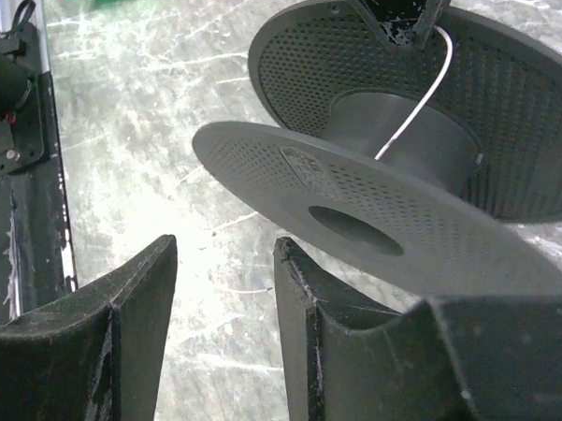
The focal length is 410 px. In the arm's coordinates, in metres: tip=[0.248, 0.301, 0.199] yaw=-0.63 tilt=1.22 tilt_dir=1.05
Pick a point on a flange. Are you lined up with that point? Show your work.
Flange: pixel (540, 117)
Where the gripper would land, going straight down: (304, 294)
Gap right in the picture ≈ 0.121 m
Gap up in the picture ≈ 0.050 m
Picture right, in the arm's axes = (cos(yaw), sin(yaw)) = (cos(-0.63), sin(-0.63)) = (0.808, -0.589)
Picture up, in the arm's axes = (-sin(yaw), cos(yaw)) = (0.589, 0.808)
Move = gap right × picture right + gap up × picture up = 0.121 × (0.808, -0.589) + 0.050 × (0.589, 0.808) = (0.127, -0.031) m
Goal = tip + move = (0.248, 0.301) + (0.127, -0.031) = (0.375, 0.270) m
Length of the move = √(0.127² + (-0.031)²) = 0.131 m
Lined up (within 0.02 m)? 0.131 ≥ 0.02, so no
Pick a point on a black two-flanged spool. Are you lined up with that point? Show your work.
Black two-flanged spool: pixel (510, 153)
Where the gripper would land, going straight down: (304, 294)
Gap right in the picture ≈ 0.114 m
Gap up in the picture ≈ 0.044 m
Picture right, in the arm's axes = (cos(yaw), sin(yaw)) = (cos(-0.63), sin(-0.63)) = (0.808, -0.589)
Picture up, in the arm's axes = (-sin(yaw), cos(yaw)) = (0.589, 0.808)
Move = gap right × picture right + gap up × picture up = 0.114 × (0.808, -0.589) + 0.044 × (0.589, 0.808) = (0.118, -0.032) m
Goal = tip + move = (0.248, 0.301) + (0.118, -0.032) = (0.366, 0.269) m
Length of the move = √(0.118² + (-0.032)²) = 0.122 m
Lined up (within 0.02 m)? 0.122 ≥ 0.02, so no
